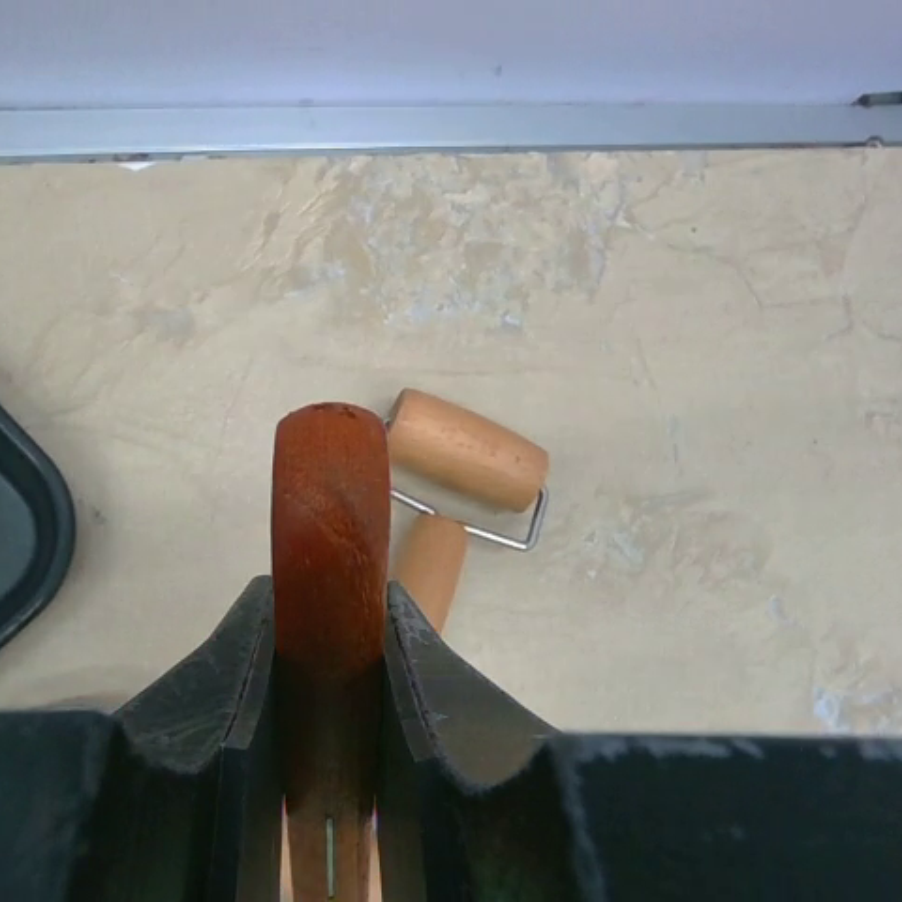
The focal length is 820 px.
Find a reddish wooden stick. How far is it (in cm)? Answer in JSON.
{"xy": [331, 455], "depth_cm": 10.1}
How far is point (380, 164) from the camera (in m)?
0.344
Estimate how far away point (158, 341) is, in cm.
31.2
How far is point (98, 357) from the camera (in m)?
0.306
